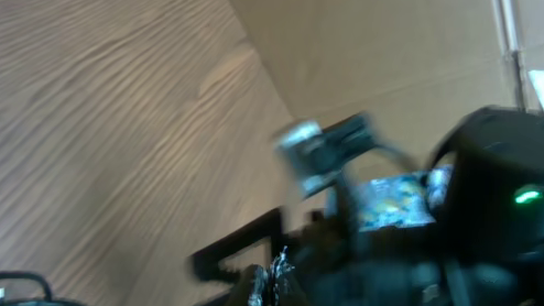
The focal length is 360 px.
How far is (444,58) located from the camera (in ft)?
2.206

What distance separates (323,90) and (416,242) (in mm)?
597

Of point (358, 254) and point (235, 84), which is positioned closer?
point (358, 254)

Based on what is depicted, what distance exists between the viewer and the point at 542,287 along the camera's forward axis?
0.641 feet

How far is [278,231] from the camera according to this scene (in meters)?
0.256

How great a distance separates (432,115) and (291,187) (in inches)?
13.10

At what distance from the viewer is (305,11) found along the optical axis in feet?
2.219

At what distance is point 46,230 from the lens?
0.301m

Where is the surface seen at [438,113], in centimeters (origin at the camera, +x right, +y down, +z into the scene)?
(34.7, -8.1, 74.2)

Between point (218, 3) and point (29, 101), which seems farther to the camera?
point (218, 3)

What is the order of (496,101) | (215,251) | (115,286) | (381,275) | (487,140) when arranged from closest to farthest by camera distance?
(487,140)
(381,275)
(215,251)
(115,286)
(496,101)

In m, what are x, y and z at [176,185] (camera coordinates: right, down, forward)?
(-0.119, 0.041, 0.447)

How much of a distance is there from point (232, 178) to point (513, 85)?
1.831 feet

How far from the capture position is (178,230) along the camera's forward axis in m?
0.432

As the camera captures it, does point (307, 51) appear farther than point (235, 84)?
Yes

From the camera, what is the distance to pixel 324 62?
2.395 ft

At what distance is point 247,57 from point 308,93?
0.162 meters

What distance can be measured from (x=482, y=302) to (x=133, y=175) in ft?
1.113

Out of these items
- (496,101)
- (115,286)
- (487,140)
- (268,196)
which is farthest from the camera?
(496,101)

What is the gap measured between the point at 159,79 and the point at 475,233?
15.96 inches

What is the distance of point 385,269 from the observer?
0.640ft

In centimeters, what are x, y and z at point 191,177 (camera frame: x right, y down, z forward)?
(-10.7, 3.3, 47.3)

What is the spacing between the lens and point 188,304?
0.416m
